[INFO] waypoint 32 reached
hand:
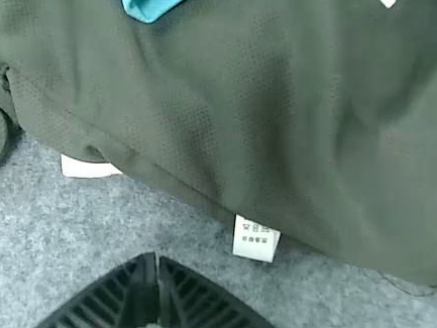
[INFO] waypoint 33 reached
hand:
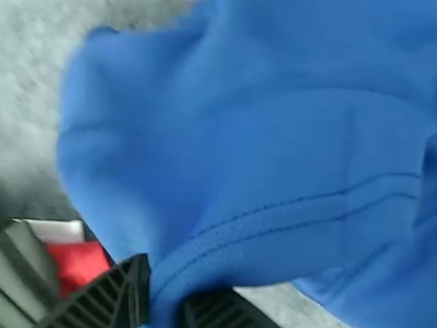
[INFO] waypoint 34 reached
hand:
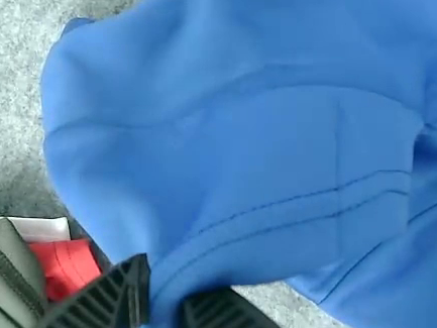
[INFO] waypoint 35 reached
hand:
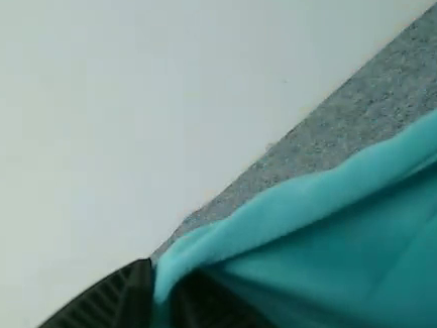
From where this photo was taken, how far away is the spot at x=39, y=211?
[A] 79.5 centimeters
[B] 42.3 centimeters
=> [B] 42.3 centimeters
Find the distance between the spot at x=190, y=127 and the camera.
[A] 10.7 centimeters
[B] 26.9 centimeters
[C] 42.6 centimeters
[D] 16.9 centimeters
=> [C] 42.6 centimeters
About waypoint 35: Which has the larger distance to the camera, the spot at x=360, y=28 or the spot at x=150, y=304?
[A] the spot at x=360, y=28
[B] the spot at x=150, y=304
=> [A] the spot at x=360, y=28
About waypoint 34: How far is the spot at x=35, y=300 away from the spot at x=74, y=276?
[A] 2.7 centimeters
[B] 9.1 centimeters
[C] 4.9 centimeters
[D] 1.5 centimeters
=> [A] 2.7 centimeters
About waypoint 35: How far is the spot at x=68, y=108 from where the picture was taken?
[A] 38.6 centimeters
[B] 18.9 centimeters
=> [A] 38.6 centimeters
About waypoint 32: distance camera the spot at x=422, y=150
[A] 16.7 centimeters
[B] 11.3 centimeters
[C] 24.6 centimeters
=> [A] 16.7 centimeters
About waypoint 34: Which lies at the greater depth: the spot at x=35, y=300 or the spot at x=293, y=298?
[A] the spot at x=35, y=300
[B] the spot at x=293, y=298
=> [B] the spot at x=293, y=298
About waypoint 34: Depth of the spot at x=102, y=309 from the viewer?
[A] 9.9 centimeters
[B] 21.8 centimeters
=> [A] 9.9 centimeters
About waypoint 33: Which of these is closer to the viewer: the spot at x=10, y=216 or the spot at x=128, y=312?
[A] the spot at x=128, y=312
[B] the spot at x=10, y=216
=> [A] the spot at x=128, y=312
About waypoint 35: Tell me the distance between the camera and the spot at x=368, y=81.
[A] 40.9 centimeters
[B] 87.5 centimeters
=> [A] 40.9 centimeters
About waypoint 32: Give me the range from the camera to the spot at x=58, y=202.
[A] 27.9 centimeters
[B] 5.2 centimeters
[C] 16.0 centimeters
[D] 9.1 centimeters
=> [C] 16.0 centimeters
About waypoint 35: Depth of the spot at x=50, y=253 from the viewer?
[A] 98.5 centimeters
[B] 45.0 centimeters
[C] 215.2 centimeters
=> [B] 45.0 centimeters
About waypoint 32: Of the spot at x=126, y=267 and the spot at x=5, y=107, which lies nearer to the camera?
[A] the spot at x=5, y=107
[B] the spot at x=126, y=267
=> [B] the spot at x=126, y=267
